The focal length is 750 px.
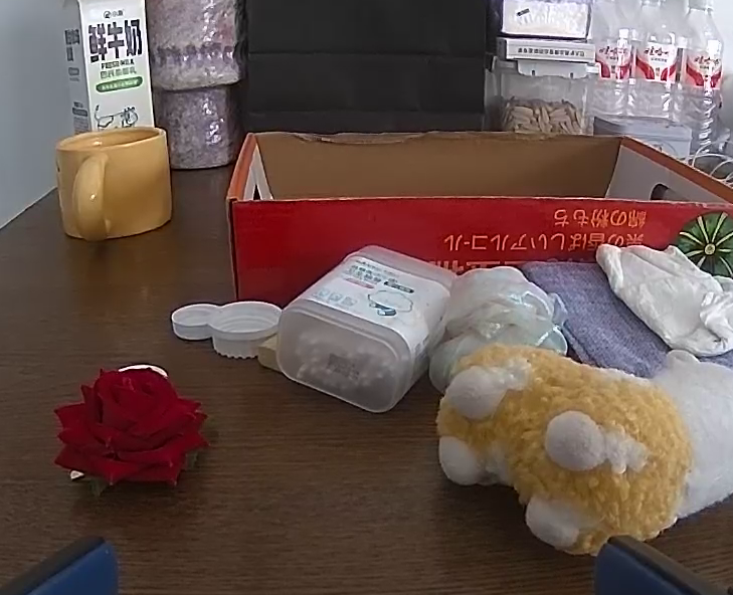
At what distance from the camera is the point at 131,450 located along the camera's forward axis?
10.77 inches

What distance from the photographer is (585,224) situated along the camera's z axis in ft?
1.364

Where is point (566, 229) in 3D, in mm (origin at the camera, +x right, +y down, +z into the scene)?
(113, -40, 416)

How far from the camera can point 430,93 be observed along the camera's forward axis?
783mm

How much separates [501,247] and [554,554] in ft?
0.681

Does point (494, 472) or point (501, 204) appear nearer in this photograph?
point (494, 472)

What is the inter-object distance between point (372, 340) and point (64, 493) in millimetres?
143

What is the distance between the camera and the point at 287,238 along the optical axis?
40.4 centimetres

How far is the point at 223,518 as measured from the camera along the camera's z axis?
265 millimetres

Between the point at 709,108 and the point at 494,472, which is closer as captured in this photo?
the point at 494,472

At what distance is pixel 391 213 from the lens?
402mm

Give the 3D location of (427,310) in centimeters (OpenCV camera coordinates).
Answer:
(2.8, 0.6, 34.4)

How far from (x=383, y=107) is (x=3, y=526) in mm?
629

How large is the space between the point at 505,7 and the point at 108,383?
1.987 ft

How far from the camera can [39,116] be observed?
34.93 inches

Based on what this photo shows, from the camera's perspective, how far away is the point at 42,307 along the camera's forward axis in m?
0.455

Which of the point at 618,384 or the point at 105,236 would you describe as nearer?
the point at 618,384

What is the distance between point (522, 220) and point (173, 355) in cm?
20.3

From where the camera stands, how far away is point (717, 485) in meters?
0.238

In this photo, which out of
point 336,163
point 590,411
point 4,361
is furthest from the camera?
point 336,163

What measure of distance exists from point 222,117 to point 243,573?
649 mm

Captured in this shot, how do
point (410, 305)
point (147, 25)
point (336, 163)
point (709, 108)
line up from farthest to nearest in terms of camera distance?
point (709, 108) → point (147, 25) → point (336, 163) → point (410, 305)

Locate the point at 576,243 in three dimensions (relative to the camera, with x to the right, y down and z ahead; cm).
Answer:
(12.0, -3.2, 42.0)
